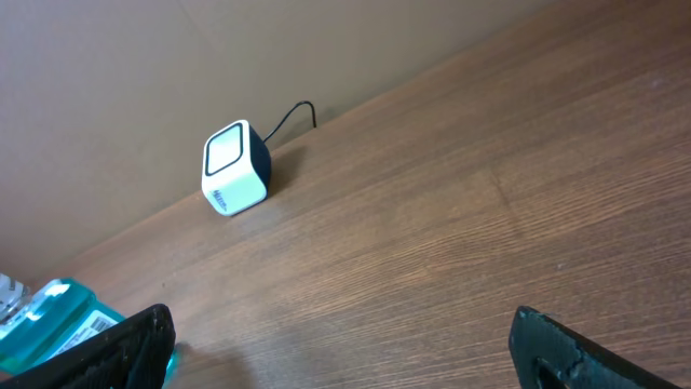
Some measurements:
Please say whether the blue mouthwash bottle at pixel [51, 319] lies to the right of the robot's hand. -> No
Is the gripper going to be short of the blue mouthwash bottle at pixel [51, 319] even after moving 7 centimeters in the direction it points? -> Yes
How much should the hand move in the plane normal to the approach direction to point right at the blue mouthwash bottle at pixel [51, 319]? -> Left 23.8 centimeters / down 13.9 centimeters
